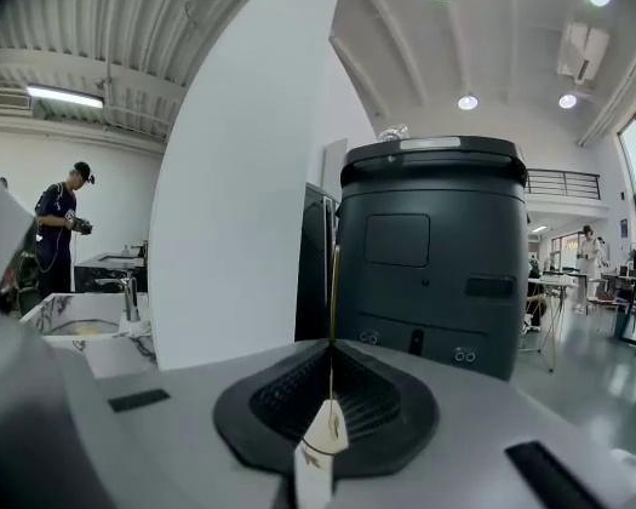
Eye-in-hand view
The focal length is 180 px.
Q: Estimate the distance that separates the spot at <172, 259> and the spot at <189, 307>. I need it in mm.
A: ~63mm
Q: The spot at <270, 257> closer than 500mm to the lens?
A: Yes
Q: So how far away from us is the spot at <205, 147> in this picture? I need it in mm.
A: ~201mm
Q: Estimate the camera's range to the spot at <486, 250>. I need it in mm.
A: ~297mm
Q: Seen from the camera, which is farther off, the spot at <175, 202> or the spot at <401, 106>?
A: The spot at <401, 106>
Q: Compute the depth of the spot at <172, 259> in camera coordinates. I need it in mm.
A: ~190mm
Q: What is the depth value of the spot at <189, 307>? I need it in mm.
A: ~206mm
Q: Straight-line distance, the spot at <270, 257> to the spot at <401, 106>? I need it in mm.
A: ~6283mm
